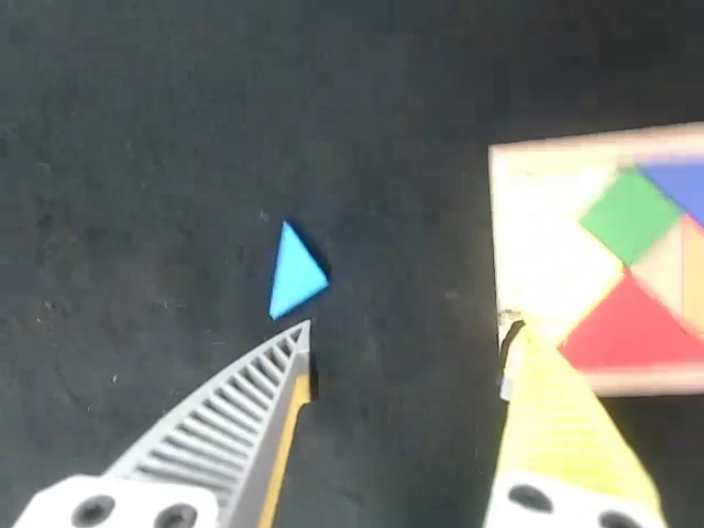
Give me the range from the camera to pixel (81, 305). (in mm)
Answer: 266 millimetres
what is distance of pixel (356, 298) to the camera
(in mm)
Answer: 258 millimetres
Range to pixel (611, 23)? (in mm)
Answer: 227 millimetres
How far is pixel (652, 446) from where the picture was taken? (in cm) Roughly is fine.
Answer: 26 centimetres
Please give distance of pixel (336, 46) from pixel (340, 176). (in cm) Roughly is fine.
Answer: 6 centimetres
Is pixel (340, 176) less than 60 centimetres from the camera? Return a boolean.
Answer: True
